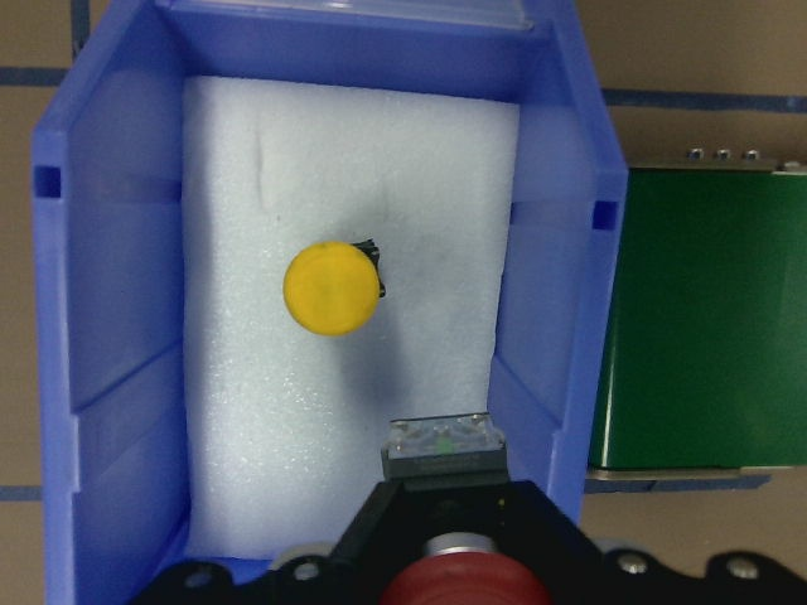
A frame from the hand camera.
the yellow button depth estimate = 9 in
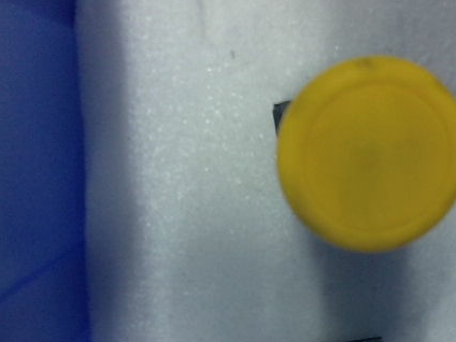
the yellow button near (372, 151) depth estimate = 4 in
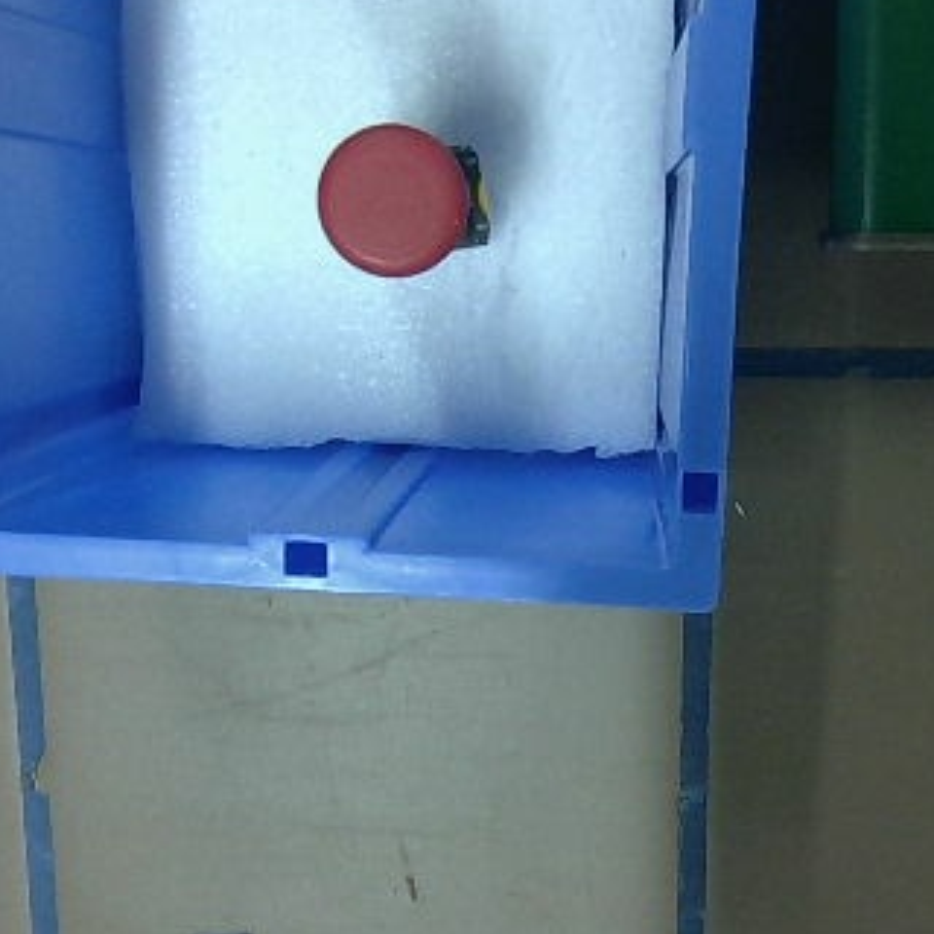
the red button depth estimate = 13 in
